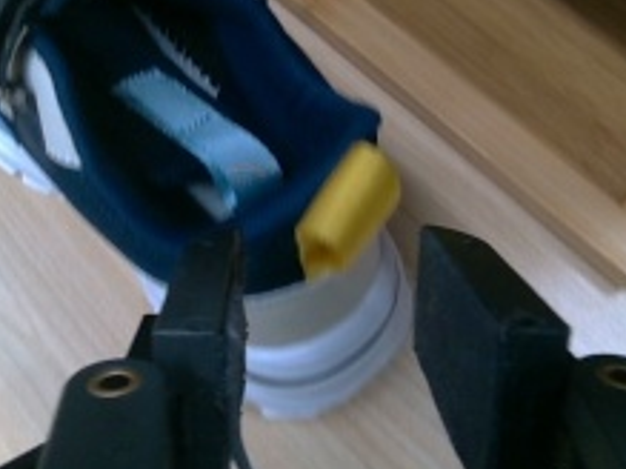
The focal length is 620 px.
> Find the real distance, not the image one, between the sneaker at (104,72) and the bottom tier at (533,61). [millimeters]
Roughly 175 millimeters.
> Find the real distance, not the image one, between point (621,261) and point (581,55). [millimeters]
Roughly 86 millimeters.
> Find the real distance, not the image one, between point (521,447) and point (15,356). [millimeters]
Roughly 186 millimeters.
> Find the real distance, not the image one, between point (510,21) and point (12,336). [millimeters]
Roughly 226 millimeters.
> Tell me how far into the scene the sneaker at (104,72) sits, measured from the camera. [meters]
Estimated at 0.145 meters.
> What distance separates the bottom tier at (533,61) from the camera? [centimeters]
Looks like 25.0 centimeters.
